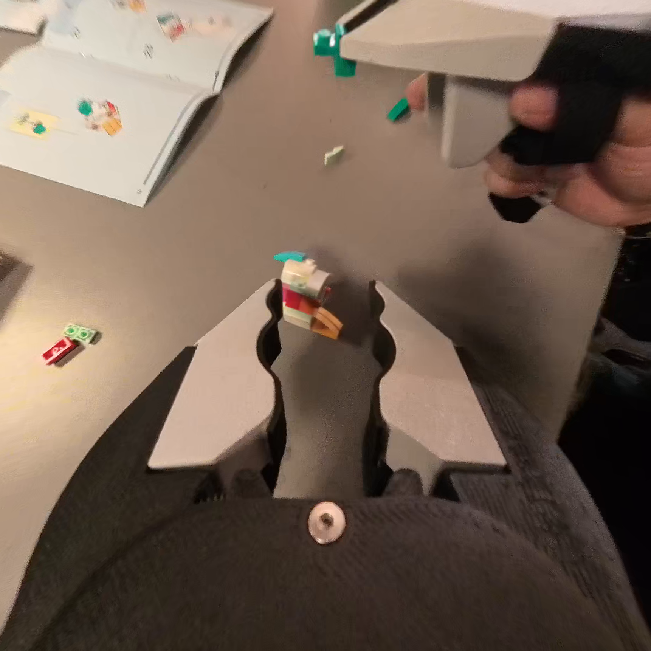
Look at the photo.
Q1. Which is more close to camera, the spot at [595, 427] or the spot at [82, 325]?
A1. the spot at [82, 325]

Q2. At what distance from the camera does the spot at [242, 222] appear?
A2. 0.213 m

Q3. Estimate the camera's range to the spot at [647, 160].
A3. 0.123 m

Q4. Let me know the depth of the spot at [650, 148].
A4. 0.119 m

Q5. For this photo, is the spot at [217, 30] or the spot at [512, 306] closer to the camera?
A5. the spot at [512, 306]

Q6. Please estimate how far the spot at [595, 427] lies from the spot at [217, 30].
A6. 0.459 m

Q7. Between the spot at [242, 222] and the spot at [647, 160], what's the distance?
A7. 0.213 m

